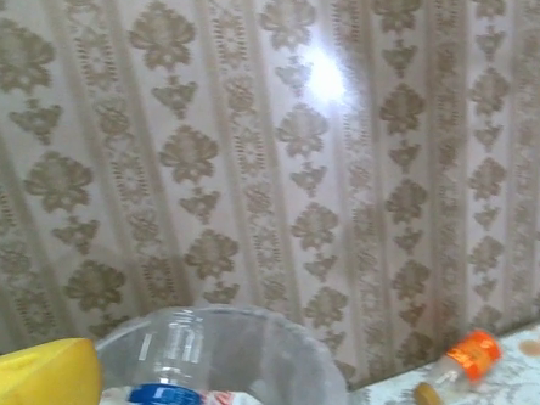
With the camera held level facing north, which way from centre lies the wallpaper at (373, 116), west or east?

east

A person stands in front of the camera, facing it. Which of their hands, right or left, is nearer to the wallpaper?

left

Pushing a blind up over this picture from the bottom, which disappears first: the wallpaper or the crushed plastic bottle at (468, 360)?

the crushed plastic bottle

